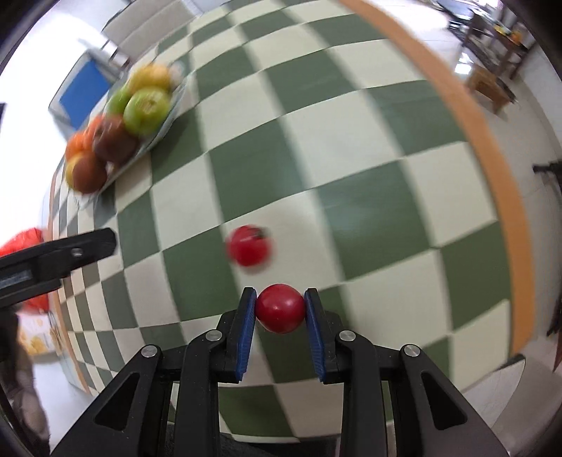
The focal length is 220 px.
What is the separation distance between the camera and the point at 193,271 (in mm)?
177

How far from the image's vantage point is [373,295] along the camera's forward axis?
13.7 cm

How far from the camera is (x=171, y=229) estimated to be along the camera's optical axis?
0.612 feet

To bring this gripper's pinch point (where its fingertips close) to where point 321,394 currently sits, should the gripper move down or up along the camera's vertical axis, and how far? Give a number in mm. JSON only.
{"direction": "down", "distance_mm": 91}

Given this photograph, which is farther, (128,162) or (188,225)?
(128,162)

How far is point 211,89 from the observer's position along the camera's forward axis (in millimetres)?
186

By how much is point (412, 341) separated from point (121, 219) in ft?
1.052

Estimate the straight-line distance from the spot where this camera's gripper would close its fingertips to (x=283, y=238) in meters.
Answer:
0.046

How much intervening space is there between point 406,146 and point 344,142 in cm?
5.1

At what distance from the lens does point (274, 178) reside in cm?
16.1

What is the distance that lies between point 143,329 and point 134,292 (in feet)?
0.144

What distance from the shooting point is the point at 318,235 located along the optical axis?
0.151 m

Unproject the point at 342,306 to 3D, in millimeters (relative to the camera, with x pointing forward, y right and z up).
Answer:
(143, 45, -48)

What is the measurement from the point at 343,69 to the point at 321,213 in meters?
0.143

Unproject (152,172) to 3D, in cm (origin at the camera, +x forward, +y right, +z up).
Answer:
(19.9, -13.8, 7.2)

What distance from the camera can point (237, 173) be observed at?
0.170 meters

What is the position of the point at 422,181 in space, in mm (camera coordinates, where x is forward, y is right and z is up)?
(131, 106, 42)

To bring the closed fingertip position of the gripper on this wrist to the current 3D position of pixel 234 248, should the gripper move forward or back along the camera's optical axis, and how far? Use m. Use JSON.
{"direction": "forward", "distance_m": 0.025}

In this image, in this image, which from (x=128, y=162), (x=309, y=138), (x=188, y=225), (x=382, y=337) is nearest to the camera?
(x=382, y=337)

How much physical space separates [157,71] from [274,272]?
0.252 metres

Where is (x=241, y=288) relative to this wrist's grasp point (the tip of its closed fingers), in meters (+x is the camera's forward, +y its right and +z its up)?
(0.035, -0.031, -0.002)

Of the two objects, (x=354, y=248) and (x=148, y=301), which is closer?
(x=354, y=248)

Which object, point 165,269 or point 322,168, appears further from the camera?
point 165,269

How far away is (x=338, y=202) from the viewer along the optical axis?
0.148m

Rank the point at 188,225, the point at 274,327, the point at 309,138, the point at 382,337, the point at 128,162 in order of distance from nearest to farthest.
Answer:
the point at 274,327, the point at 382,337, the point at 309,138, the point at 188,225, the point at 128,162

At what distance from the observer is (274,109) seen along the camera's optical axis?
0.165 meters

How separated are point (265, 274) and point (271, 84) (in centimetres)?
17.3
